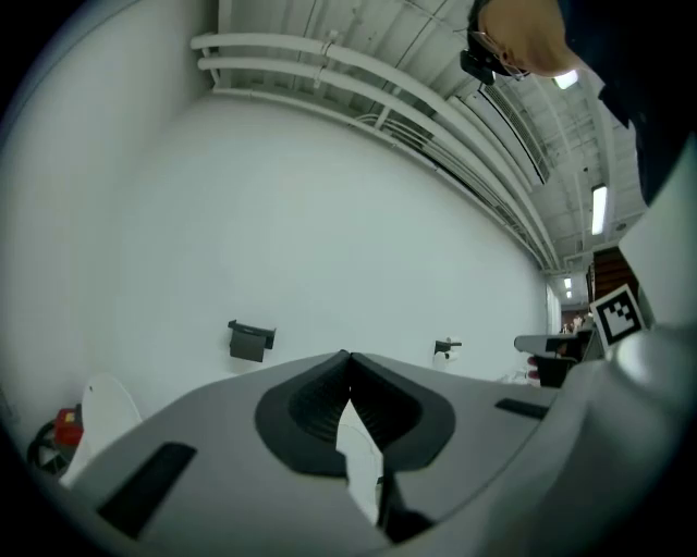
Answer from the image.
If I'm looking through this camera, how far away is the spot at (255, 347)?
=> 21.0 in.
In terms of depth, which comes first from the camera: the spot at (300, 348) or the spot at (388, 242)?
=> The spot at (300, 348).
Estimate depth: the spot at (455, 200).
=> 51.4 in.
How far off is the spot at (265, 205) from whoever took this picture?
=> 28.6 in.
From the viewpoint of this shot, is the spot at (235, 146) under 20 in away?
=> No.
For the log: distance between the spot at (265, 205) and the spot at (255, 347)?
=> 25.7 in.
How far does the spot at (466, 236) lie from the point of view of this shot?
=> 49.7 in.
